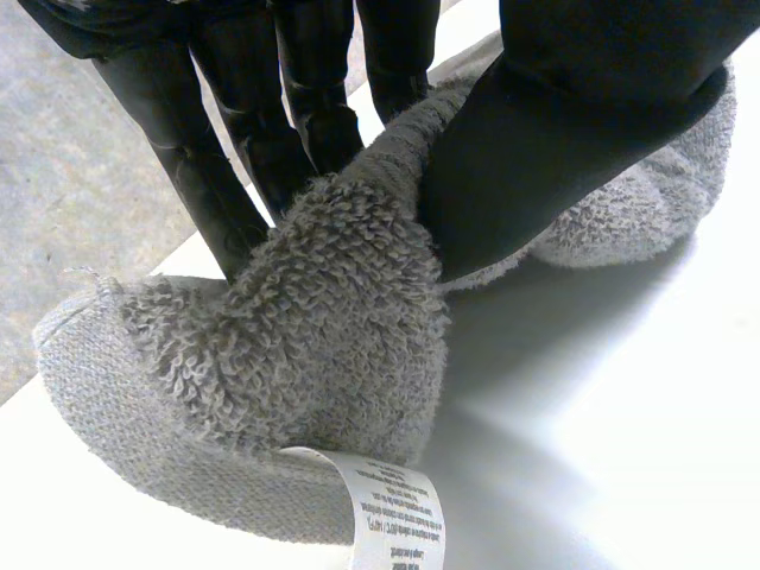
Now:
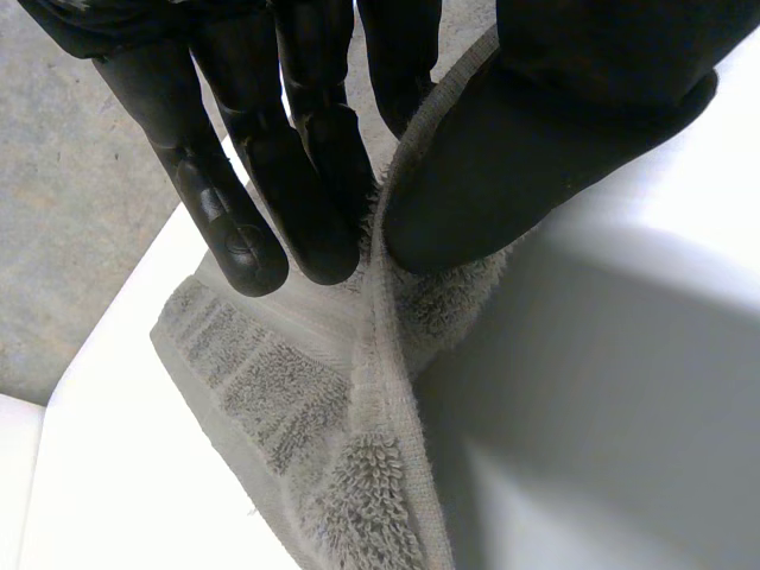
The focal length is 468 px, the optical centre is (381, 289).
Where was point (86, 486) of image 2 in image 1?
out of view
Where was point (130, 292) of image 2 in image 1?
[21, 406]
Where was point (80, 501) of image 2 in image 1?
out of view
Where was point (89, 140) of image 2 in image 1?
[23, 238]
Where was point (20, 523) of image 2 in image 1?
out of view
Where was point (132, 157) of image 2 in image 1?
[66, 260]
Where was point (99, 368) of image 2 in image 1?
out of view
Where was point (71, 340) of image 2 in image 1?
out of view
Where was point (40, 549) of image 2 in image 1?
out of view
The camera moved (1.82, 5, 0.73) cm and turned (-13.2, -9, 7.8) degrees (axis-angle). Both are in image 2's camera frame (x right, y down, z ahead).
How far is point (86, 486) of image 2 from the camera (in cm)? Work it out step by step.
In image 1: out of view, so can't triangulate
Estimated depth ≈ 41.4 cm
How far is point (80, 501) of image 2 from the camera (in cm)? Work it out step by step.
In image 1: out of view, so can't triangulate
Estimated depth ≈ 40.6 cm
